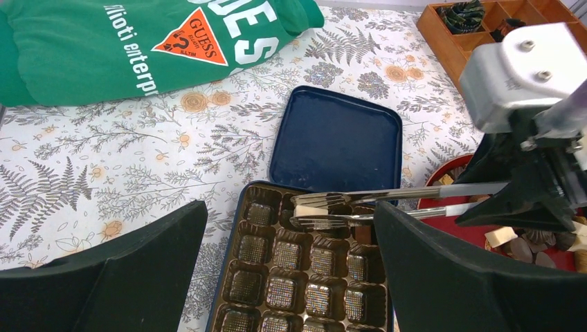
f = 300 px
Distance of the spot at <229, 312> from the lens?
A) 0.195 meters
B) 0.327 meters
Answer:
B
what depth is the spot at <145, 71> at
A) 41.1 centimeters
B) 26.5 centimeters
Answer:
A
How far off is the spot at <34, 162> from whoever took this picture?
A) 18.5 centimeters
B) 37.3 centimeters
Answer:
B
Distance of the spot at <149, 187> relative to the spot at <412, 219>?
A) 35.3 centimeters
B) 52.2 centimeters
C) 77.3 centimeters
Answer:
A
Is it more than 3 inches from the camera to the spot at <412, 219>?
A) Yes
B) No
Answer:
A
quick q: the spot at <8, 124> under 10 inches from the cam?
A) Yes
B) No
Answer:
B
